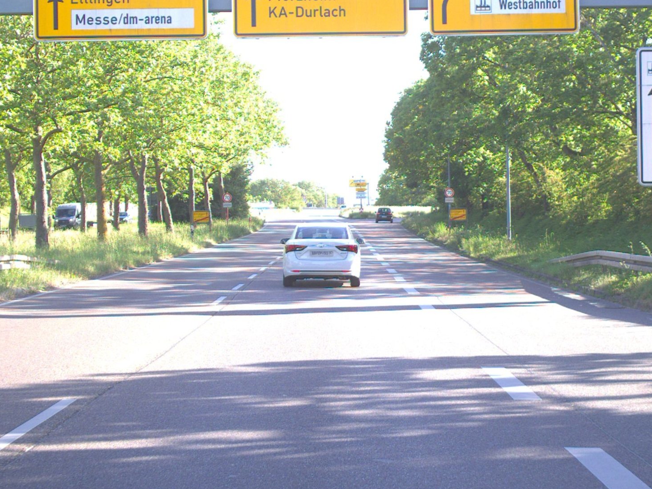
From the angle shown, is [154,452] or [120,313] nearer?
[154,452]

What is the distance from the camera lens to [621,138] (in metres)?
51.0

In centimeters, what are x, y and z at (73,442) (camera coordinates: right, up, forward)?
(-175, -136, 1064)

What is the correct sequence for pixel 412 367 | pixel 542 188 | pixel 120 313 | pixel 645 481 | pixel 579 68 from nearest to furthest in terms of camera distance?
pixel 645 481 < pixel 412 367 < pixel 120 313 < pixel 579 68 < pixel 542 188

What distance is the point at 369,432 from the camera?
37.0 ft

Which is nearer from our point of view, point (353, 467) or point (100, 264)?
point (353, 467)

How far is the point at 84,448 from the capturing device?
34.3ft

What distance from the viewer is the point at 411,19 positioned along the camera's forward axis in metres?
30.5

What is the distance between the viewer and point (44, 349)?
1845 centimetres

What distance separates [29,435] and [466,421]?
3.37 metres

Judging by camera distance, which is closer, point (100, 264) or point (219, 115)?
point (100, 264)

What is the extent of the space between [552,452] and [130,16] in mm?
21710

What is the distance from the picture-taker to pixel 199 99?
6482 cm

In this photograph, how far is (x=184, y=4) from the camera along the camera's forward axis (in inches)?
1203

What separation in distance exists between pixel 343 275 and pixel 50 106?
61.4 ft

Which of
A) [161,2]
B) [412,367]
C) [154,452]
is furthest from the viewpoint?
[161,2]

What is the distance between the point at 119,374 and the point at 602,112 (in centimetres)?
3587

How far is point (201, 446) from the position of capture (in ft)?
35.0

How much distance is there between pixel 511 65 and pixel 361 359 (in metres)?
42.8

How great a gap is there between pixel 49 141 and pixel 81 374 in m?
38.3

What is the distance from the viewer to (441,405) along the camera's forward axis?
13.1 m

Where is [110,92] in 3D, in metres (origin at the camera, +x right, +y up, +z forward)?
(-7.26, 5.07, 51.64)

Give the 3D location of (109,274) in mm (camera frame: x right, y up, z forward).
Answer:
(-5660, -780, 40217)
